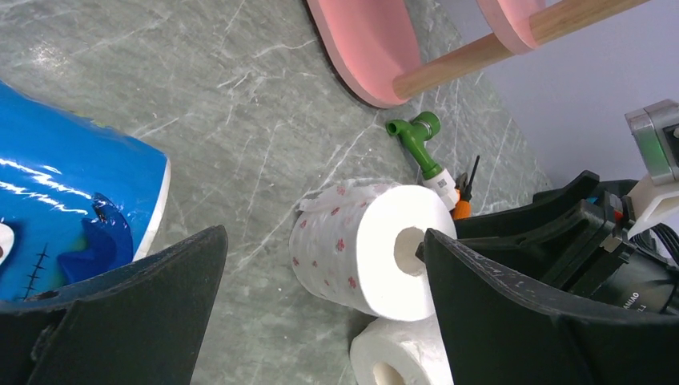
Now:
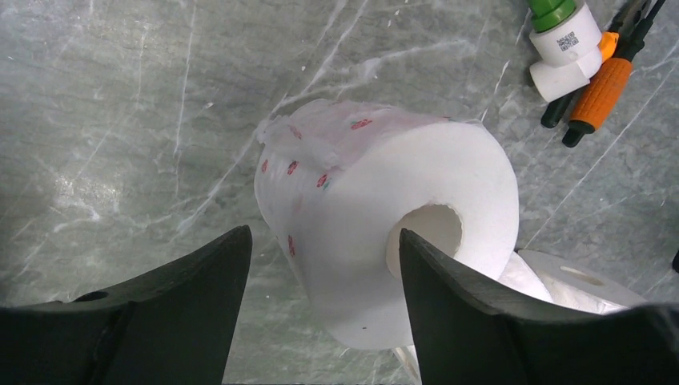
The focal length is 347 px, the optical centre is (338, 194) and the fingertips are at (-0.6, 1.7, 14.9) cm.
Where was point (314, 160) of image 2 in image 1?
[355, 199]
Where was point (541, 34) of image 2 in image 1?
[428, 179]
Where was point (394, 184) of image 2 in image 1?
[396, 211]
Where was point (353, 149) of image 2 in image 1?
[380, 189]
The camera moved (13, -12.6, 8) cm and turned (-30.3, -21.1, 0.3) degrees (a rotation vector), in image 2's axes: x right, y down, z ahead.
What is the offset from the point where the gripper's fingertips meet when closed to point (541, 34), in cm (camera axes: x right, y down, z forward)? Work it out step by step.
Same point in image 1: (428, 179)
Lens distortion: small
With the camera's turn undone = (428, 179) rotated by (30.3, 21.1, -0.3) degrees = (630, -62)
Disparity in y = -62 − 34 = -96 px
Pixels from centre = -62 − 194 = -256 px
Depth = (focal length × move down − pixels from centre × move ahead) ÷ disparity = (347 × (-12.6) − (-256) × 8) ÷ (-96) = (-4372.2 − (-2048)) ÷ (-96) = -2324.2 ÷ (-96) = 24.2 cm
Right of the camera ≈ 14.4 cm
Down from the camera ≈ -11.3 cm
Offset = (right, down, depth) − fingertips = (14.4, -11.3, 24.2) − (-0.6, 1.7, 14.9) = (15.0, -13.0, 9.3) cm
Between the fingers? no
